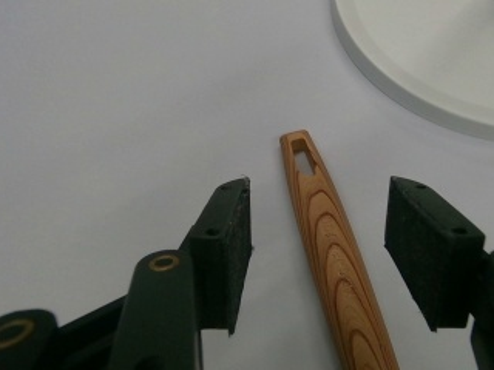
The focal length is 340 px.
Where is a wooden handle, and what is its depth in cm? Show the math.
Location: (352, 315)
Edges: (309, 263), (357, 246)
Size in pixels = sqrt((357 - 309)^2 + (263 - 246)^2) = 51 px
Actual size ≈ 2.1 cm
Distance = focal length * actual size / size in pixels = 340 * 2.1 / 51 = 14.0 cm
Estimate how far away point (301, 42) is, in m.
0.209
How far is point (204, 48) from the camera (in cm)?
20.9
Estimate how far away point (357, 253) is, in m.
0.140
